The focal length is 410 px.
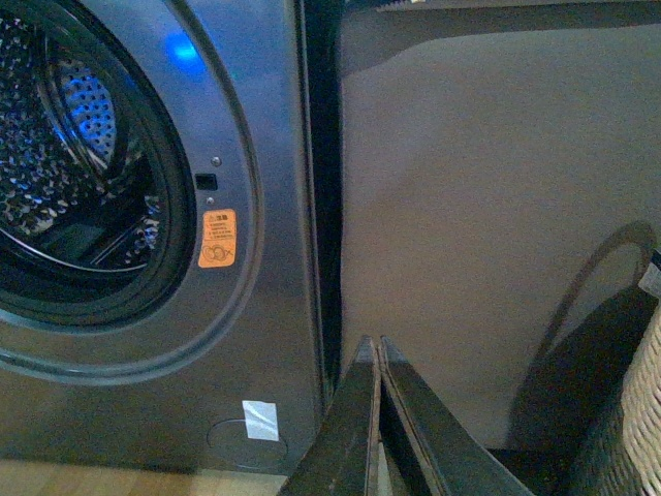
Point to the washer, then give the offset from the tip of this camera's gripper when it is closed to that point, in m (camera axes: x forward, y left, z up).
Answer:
(270, 155), offset (0.222, 0.055, 0.099)

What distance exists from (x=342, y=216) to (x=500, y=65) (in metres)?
0.182

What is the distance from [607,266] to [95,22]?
452 mm

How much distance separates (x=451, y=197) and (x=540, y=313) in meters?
0.147

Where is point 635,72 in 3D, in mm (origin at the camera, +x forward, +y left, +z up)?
(277, -207, 123)

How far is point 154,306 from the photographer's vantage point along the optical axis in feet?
1.423

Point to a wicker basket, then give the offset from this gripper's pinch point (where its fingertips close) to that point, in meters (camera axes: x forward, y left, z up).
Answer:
[630, 414], offset (0.223, -0.230, -0.106)

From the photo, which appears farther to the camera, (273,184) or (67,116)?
(67,116)

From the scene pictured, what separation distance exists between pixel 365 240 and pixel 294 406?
0.217m

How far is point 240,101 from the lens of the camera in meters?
0.306

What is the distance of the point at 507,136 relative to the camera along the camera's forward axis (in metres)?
0.306

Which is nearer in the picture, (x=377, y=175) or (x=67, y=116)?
(x=377, y=175)

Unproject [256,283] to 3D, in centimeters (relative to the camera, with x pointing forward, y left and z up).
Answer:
(38.7, 7.0, -2.9)

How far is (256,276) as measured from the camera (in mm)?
383

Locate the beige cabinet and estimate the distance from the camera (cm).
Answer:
[485, 207], 33.5 cm

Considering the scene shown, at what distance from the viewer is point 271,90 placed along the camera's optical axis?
297 mm

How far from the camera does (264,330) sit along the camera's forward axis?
16.24 inches

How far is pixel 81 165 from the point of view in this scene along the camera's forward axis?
0.819 m

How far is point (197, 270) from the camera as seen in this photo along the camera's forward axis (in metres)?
0.394

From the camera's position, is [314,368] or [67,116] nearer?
[314,368]
